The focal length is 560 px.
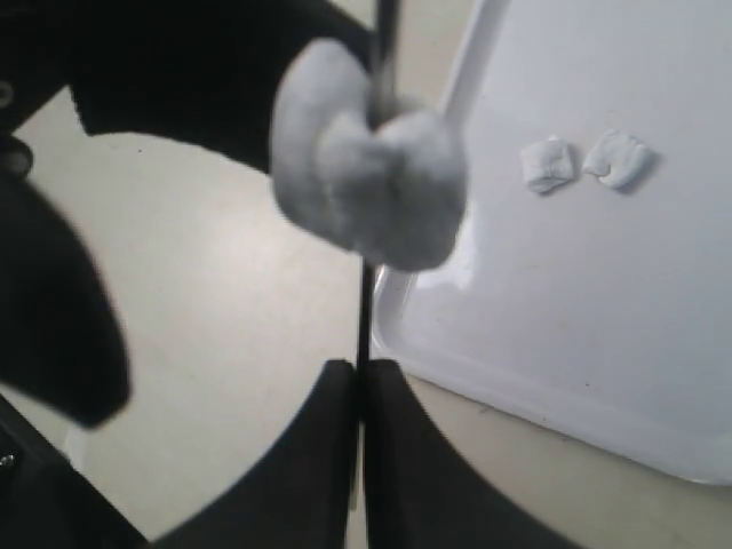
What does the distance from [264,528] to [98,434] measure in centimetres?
39.5

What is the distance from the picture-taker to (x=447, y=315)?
30.6cm

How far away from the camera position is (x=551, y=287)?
0.933 feet

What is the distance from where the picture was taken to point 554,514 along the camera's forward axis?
25.4 centimetres

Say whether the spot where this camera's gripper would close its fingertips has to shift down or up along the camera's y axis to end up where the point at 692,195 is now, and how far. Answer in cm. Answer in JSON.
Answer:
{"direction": "up", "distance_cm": 5.8}

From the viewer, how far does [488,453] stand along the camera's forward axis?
275 mm

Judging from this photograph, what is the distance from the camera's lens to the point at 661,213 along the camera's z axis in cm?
27.1

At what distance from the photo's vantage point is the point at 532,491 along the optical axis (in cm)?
26.1

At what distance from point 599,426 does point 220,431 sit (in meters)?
0.221

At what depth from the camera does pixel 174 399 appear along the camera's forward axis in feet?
1.242

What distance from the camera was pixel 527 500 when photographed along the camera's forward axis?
26.1 cm

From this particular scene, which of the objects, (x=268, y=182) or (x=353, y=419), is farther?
(x=268, y=182)

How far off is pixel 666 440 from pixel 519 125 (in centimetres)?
17.6

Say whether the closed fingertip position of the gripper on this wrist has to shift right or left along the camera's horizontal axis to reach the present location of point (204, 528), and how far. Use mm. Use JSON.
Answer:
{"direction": "left", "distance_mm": 17}

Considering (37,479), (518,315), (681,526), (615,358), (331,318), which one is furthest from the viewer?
(37,479)

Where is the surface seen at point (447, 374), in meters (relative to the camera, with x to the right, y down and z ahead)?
(0.043, 0.065, 0.294)

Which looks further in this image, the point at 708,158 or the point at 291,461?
the point at 708,158

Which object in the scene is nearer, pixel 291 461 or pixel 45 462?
pixel 291 461

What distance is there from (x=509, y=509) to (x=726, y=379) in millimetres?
220

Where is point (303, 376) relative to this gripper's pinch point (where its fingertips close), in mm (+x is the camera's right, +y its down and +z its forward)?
(-36, 44, 217)

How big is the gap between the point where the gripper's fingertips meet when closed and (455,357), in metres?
0.185

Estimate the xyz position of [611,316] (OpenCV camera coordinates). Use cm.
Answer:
(11.7, 3.1, 26.8)

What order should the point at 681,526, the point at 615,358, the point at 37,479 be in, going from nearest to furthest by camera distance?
the point at 681,526
the point at 615,358
the point at 37,479

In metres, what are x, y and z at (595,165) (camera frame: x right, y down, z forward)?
(0.118, -0.043, 0.289)

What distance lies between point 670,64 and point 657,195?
0.235 ft

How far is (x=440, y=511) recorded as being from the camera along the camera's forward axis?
66 millimetres

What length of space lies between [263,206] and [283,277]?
0.058 m
